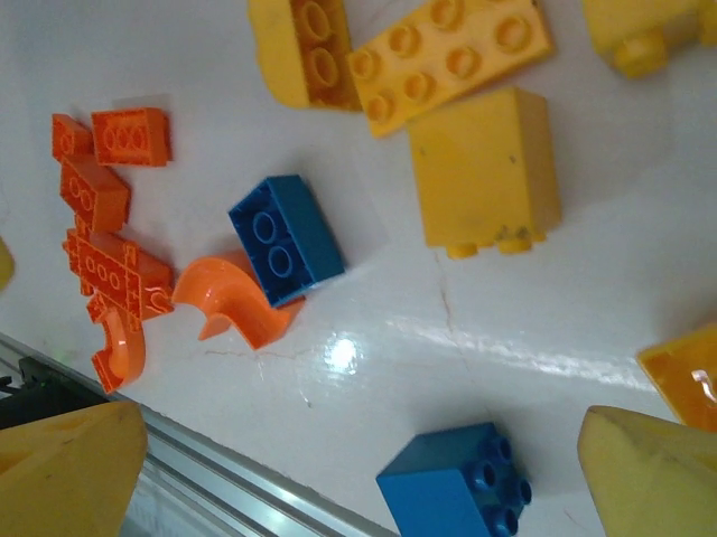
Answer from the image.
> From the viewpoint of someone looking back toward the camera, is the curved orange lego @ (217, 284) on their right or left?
right
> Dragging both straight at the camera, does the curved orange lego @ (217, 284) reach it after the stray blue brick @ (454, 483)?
yes
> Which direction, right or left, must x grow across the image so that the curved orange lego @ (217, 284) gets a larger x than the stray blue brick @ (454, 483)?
left
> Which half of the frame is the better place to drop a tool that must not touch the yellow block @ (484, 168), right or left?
left
